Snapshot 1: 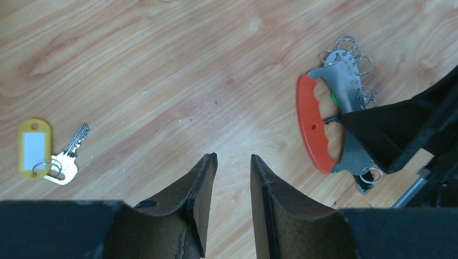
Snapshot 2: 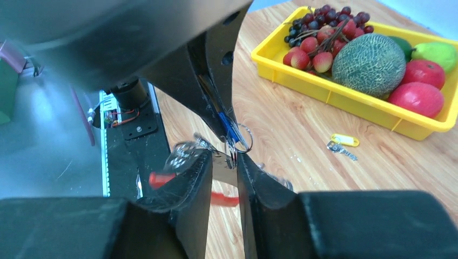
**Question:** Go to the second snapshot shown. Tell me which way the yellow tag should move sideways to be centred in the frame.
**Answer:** left

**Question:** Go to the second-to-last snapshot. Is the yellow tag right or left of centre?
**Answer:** left

